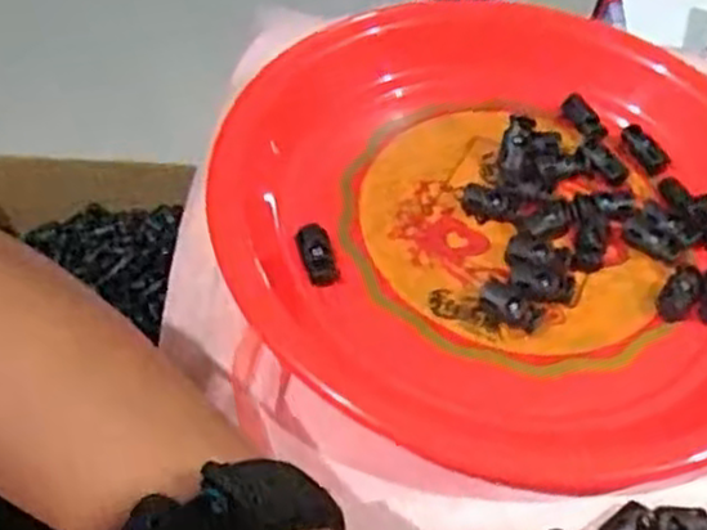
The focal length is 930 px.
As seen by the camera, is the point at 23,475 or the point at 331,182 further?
the point at 331,182

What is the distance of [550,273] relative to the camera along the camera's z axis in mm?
384

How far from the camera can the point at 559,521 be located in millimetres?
326

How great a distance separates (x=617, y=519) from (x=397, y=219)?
153 mm

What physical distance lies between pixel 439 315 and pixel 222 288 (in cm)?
9.0

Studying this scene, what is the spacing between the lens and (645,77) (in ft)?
1.495

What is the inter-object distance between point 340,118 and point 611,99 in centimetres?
13.3

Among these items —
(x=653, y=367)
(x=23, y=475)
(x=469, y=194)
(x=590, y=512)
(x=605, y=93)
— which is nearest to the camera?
(x=23, y=475)

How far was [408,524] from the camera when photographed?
1.071 feet

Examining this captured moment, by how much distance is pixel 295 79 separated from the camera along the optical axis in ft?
1.422

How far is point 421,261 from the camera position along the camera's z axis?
0.396 metres

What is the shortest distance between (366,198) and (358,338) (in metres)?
0.068

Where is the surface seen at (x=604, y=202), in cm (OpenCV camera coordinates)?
(11.2, -2.8, 41.4)

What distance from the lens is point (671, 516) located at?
0.328 metres

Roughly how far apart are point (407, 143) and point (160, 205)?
0.479 metres

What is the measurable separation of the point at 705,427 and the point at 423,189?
15.6cm

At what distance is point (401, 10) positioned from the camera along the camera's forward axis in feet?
1.508

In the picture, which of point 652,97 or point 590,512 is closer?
point 590,512

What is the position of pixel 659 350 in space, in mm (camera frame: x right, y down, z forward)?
(125, 35, 377)

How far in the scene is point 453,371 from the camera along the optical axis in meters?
0.366

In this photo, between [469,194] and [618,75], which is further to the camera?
[618,75]

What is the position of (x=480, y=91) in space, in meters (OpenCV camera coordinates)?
(0.063, -0.086, 0.459)

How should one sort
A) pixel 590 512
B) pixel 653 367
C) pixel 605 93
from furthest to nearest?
pixel 605 93 > pixel 653 367 > pixel 590 512
